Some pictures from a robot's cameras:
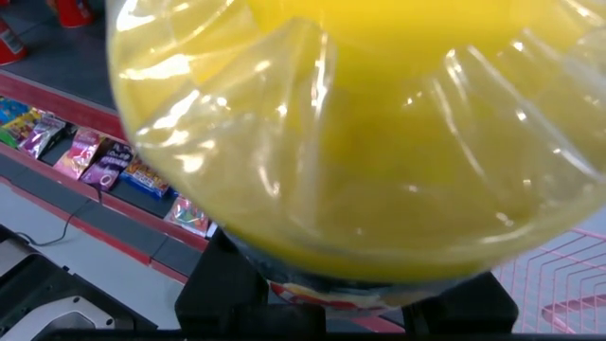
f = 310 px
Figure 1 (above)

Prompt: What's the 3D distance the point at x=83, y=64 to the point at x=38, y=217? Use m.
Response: 1.22 m.

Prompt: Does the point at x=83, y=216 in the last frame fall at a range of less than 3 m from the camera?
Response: Yep.

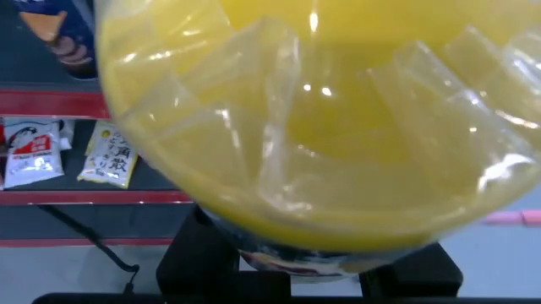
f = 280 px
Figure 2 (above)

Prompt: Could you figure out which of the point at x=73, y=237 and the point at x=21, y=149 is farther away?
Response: The point at x=73, y=237.

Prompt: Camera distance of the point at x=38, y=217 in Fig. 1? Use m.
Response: 1.37 m.

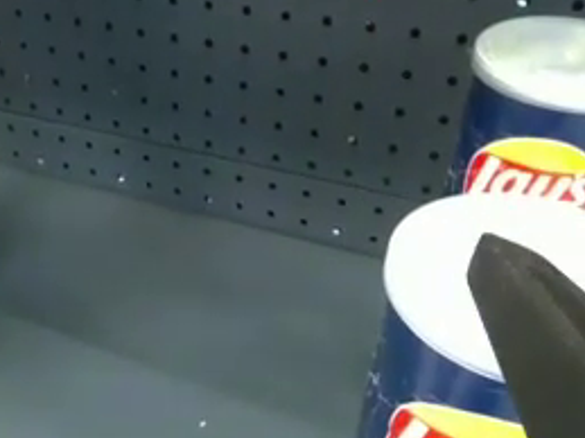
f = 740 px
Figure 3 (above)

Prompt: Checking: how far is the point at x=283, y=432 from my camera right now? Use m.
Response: 0.40 m.

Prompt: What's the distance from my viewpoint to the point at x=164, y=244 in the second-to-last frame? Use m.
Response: 1.09 m.

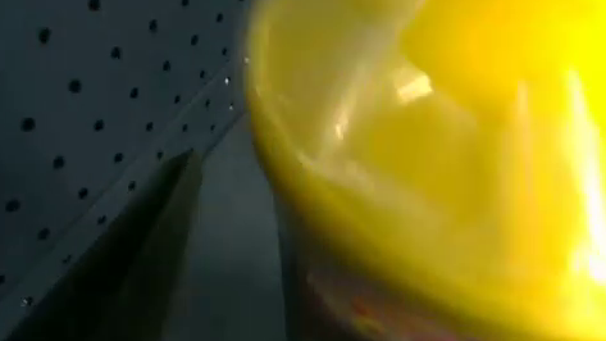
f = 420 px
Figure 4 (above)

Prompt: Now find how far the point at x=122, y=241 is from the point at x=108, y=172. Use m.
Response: 0.15 m.

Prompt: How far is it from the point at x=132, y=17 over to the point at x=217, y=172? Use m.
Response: 0.12 m.

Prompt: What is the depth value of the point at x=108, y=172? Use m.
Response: 0.23 m.

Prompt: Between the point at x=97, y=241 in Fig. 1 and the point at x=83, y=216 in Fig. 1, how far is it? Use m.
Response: 0.12 m.

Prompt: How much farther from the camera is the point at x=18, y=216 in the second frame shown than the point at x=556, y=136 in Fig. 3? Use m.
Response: 0.76 m.

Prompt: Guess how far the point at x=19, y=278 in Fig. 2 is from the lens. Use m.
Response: 1.06 m.

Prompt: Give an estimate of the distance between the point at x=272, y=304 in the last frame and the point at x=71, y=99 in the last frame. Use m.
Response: 0.15 m.

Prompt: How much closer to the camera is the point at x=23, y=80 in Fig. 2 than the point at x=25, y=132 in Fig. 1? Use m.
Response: 0.65 m.

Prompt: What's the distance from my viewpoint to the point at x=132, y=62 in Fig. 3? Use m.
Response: 0.51 m.

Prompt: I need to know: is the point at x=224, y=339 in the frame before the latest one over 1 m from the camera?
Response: Nope.

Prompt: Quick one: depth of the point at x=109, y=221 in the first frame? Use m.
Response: 1.27 m.

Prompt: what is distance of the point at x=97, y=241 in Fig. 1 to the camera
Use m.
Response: 1.30 m.

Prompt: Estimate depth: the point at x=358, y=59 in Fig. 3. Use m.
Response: 0.47 m.

